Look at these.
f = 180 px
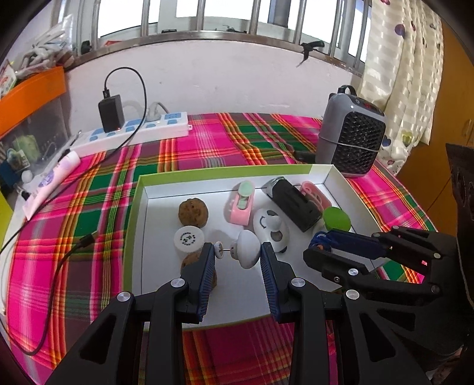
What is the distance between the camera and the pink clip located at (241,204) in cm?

I'd say 17.7 cm.

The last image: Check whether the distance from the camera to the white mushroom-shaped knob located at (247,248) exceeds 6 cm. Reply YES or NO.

YES

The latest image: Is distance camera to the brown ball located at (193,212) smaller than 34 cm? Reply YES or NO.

YES

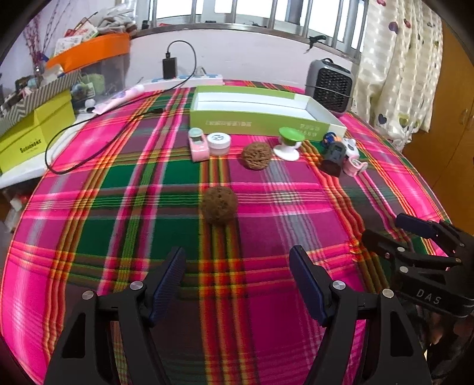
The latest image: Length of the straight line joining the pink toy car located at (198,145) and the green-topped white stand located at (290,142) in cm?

Straight line: 10.3 cm.

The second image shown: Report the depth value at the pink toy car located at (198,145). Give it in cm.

Close to 17.6 cm.

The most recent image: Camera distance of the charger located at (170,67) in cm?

37.9 cm, roughly.

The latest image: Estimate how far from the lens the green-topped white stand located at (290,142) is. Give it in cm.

Somewhere near 19.4 cm.

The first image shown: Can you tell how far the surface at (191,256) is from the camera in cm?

Approximately 12.9 cm.

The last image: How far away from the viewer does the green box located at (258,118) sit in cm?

The green box located at (258,118) sits about 21.9 cm away.

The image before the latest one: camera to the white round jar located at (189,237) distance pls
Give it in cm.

About 14.5 cm.

